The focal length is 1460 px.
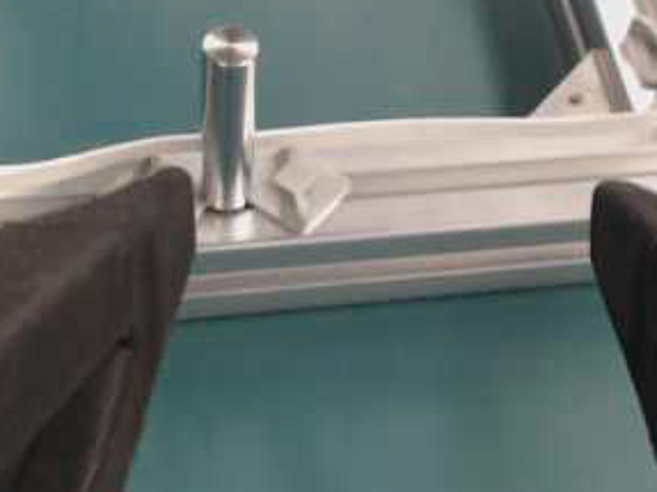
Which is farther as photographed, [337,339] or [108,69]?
[108,69]

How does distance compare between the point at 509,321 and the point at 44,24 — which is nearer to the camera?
the point at 509,321

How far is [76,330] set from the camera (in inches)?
5.06

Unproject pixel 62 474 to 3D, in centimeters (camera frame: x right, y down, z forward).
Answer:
(-2.5, 2.2, 14.2)

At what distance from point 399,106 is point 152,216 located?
26.0 centimetres

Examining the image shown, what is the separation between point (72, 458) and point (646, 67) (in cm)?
27.6

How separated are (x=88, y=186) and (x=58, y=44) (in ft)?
0.262

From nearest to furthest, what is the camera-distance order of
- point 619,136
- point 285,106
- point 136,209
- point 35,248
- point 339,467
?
point 35,248, point 136,209, point 339,467, point 619,136, point 285,106

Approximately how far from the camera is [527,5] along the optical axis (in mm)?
441

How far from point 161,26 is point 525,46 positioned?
0.108 metres

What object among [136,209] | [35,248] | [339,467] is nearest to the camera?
[35,248]

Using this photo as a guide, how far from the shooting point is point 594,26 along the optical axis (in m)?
0.405

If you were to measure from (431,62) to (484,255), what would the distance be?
0.267 feet

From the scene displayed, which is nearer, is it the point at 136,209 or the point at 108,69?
the point at 136,209

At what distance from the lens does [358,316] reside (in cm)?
37.1

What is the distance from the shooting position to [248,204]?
13.75 inches

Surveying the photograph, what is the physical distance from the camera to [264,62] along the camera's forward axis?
41.8 cm

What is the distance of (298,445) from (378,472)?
20 millimetres

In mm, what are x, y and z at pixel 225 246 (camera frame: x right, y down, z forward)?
(-24, 0, 344)

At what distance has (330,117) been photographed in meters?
0.408

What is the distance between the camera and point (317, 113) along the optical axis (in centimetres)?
40.9

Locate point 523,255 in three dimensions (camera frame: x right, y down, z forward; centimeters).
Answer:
(4.9, 0.2, 36.7)

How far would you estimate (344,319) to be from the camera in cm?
37.0
